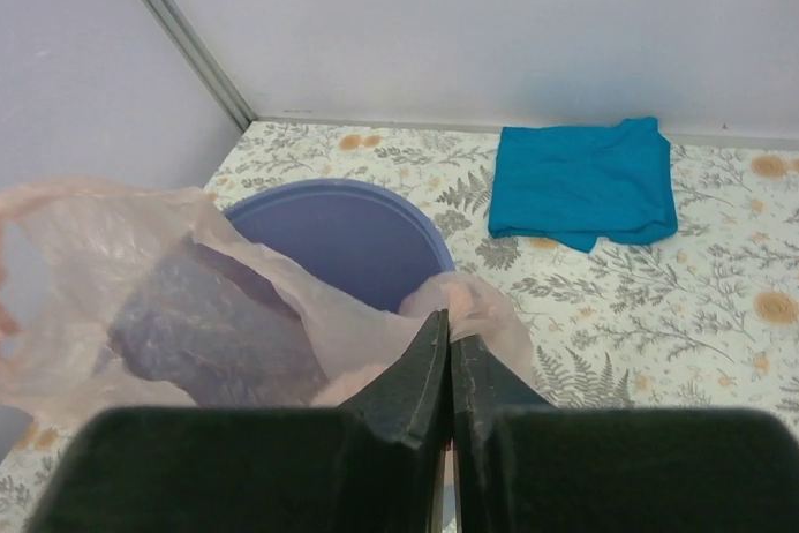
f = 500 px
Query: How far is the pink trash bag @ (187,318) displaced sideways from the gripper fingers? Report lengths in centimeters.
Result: 15.0cm left
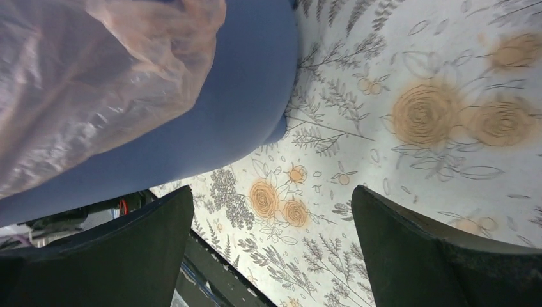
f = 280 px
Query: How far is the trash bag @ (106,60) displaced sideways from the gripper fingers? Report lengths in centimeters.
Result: 5.1cm left
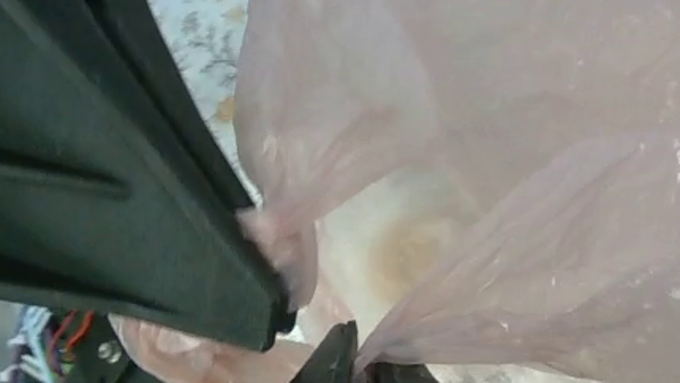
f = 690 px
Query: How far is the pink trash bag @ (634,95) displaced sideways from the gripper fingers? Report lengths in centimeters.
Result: 10.3cm right
